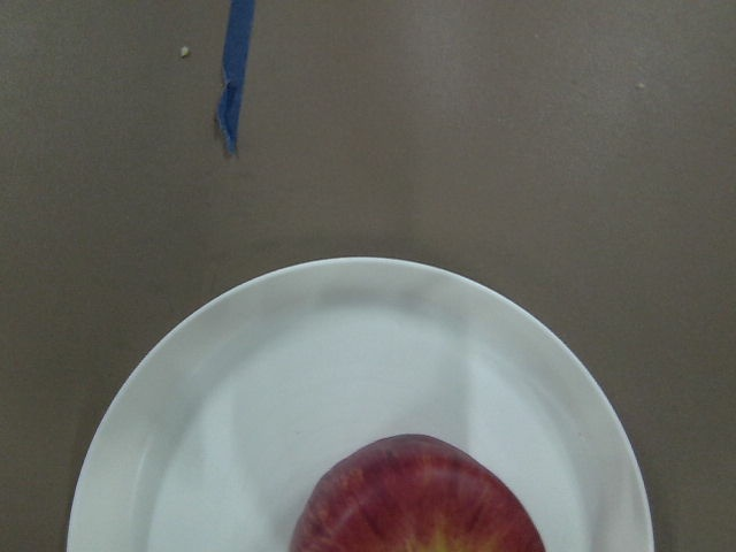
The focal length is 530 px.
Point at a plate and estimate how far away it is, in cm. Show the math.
Position in the image: (230, 403)
Edge pixels: (110, 404), (610, 404)
Size in the image = 610 - 110 = 500 px
Real size ≈ 16.6 cm
Depth = focal length * real size / size in the image = 530 * 16.6 / 500 = 17.6 cm
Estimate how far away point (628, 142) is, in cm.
21.1
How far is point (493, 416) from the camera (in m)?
0.192
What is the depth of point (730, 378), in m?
0.201
